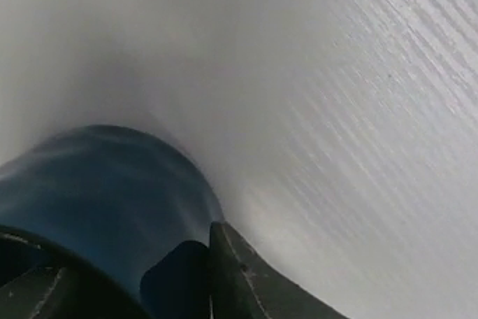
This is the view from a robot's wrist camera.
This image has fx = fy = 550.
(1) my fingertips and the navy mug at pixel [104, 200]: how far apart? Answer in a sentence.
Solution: The navy mug at pixel [104, 200] lies roughly 1.7 centimetres from the fingertips.
